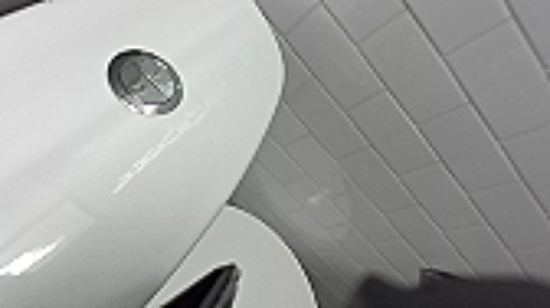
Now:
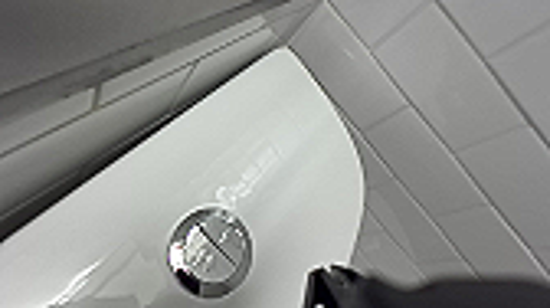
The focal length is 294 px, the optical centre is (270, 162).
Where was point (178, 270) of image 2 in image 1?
[114, 89]
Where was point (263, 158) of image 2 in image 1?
[189, 24]
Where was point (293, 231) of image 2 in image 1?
[218, 84]
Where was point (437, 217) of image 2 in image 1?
[348, 111]
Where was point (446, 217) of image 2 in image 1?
[356, 109]
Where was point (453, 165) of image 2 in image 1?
[357, 57]
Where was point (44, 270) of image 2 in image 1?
out of view
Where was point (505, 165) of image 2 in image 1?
[394, 50]
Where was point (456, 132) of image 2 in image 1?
[357, 24]
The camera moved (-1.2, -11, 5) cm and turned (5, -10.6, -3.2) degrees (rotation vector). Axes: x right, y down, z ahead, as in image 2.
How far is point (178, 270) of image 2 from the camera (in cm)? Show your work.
Match in image 1: (114, 89)
Lens distortion: small
With the camera's turn undone = (114, 89) rotated by (-5, 10.6, 3.2) degrees = (183, 114)
Shift in y = 114 - 270 = -156 px
Pixels from centre = 114 - 162 = -48 px
Depth = (focal length * move down - pixels from centre * move ahead) / shift = (294 * (-11) - (-48) * 5) / (-156) = (-3234 - (-240)) / (-156) = -2994 / (-156) = 19.2 cm
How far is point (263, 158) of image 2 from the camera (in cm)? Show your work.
Match in image 1: (189, 24)
Lens distortion: small
With the camera's turn undone = (189, 24) rotated by (-5, 10.6, 3.2) degrees = (254, 55)
Shift in y = 55 - 158 = -103 px
Pixels from centre = 55 - 162 = -107 px
Depth = (focal length * move down - pixels from centre * move ahead) / shift = (294 * (-11) - (-107) * 5) / (-103) = (-3234 - (-535)) / (-103) = -2699 / (-103) = 26.2 cm
